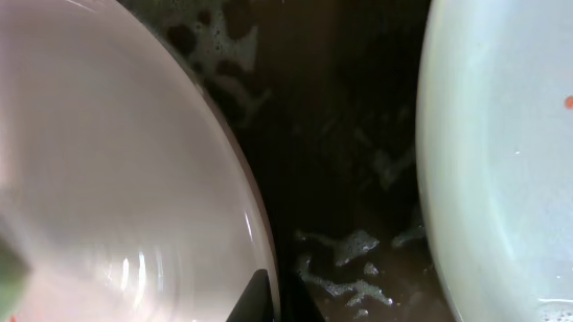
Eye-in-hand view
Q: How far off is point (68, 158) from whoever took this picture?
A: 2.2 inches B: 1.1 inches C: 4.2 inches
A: C
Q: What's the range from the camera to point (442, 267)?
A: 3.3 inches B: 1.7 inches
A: A
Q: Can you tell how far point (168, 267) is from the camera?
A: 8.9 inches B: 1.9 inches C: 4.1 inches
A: C
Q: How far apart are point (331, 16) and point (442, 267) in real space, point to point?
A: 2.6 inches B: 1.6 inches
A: A
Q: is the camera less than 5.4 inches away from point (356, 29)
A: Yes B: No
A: A
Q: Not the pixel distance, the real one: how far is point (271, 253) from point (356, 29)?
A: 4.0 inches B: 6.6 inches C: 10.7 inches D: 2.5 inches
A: D
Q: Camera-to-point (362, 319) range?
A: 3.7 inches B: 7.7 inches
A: A
